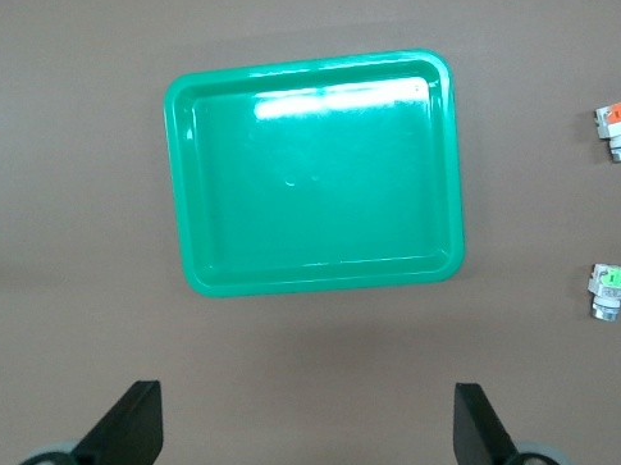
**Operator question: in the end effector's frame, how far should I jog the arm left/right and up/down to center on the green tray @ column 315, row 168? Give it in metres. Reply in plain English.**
The gripper should go 0.021 m to the left and 0.070 m up.

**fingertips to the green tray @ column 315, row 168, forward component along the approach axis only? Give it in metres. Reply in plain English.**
About 0.440 m, forward only.

